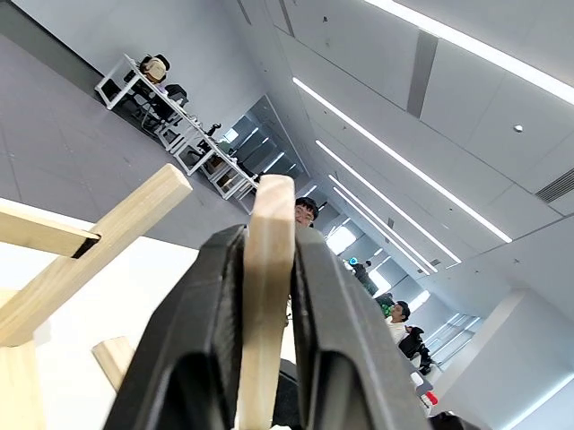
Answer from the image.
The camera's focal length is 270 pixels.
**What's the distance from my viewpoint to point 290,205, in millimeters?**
78 millimeters

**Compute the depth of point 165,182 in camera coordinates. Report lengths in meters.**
0.209 meters

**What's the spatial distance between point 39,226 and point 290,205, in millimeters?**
216 millimeters

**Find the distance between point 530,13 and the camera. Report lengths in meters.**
1.444 meters

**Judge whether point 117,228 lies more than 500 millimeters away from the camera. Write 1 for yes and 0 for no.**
0

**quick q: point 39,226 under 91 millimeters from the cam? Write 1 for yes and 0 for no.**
0

